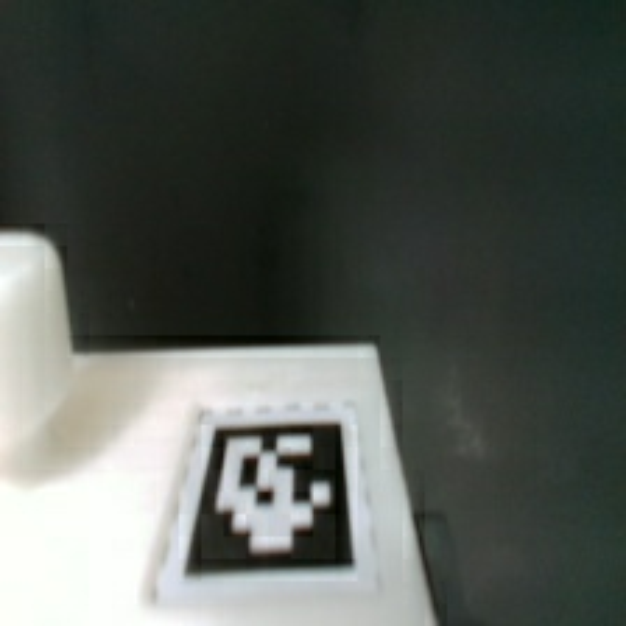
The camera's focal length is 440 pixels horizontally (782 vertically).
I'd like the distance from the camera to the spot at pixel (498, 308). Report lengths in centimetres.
12.9
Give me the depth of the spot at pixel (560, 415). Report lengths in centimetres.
13.8
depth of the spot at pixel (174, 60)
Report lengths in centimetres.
11.2
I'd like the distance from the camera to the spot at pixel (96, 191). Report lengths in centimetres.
11.9
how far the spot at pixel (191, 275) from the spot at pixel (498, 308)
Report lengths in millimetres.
89
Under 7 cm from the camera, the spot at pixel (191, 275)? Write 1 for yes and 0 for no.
0
